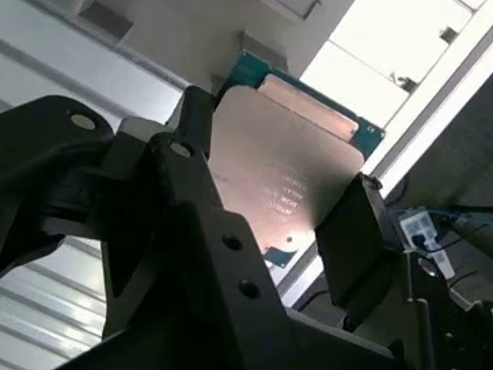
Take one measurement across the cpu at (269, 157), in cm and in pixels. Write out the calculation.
True size ≈ 4.0 cm
Edges: (215, 120), (334, 201)
Size in pixels = sqrt((334 - 215)^2 + (201 - 120)^2) = 144 px
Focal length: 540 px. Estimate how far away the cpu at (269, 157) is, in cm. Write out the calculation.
Depth = focal length * true size / size in pixels = 540 * 4.0 / 144 = 15.0 cm
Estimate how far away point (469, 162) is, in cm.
128.9
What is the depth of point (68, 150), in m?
0.095
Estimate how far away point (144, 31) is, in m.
0.337
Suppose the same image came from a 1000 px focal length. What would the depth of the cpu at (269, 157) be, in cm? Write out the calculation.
Depth = focal length * true size / size in pixels = 1000 * 4.0 / 144 = 27.8 cm
